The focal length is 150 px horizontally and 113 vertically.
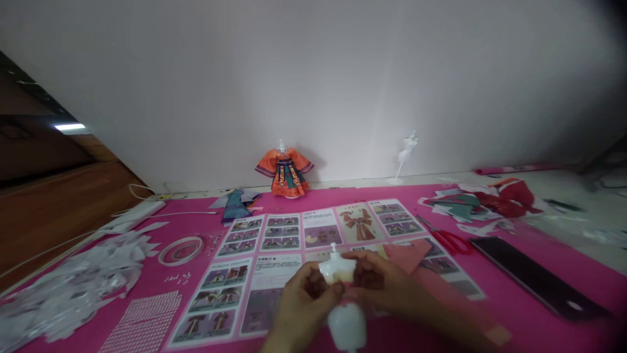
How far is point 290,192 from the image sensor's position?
1.725 ft

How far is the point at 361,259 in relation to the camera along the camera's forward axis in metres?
0.247

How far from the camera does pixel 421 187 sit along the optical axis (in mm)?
603

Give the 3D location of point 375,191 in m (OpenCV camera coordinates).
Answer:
(0.218, 0.064, 0.588)

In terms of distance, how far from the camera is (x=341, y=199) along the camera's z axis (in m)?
0.548

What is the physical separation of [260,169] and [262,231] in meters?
0.242

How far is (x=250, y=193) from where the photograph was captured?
0.587 metres

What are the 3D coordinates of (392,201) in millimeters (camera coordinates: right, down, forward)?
(231, 93, 478)

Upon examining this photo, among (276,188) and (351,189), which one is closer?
(276,188)

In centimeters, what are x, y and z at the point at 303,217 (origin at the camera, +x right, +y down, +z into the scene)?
(-4.6, 15.4, 45.5)

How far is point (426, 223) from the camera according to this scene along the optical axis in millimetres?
421

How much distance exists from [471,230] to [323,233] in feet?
1.266

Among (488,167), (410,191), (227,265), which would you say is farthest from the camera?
(488,167)

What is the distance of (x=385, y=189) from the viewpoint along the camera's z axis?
0.600 metres

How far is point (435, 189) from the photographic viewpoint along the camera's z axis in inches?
22.85

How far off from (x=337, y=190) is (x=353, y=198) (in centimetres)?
8.1

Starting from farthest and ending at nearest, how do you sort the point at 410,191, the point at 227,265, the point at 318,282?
1. the point at 410,191
2. the point at 227,265
3. the point at 318,282

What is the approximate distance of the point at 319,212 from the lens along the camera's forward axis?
1.534 ft

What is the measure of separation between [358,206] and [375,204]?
0.053 meters

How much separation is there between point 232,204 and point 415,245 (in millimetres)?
534

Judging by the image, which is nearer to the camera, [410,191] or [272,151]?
[272,151]

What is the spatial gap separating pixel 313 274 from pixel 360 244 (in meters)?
0.169
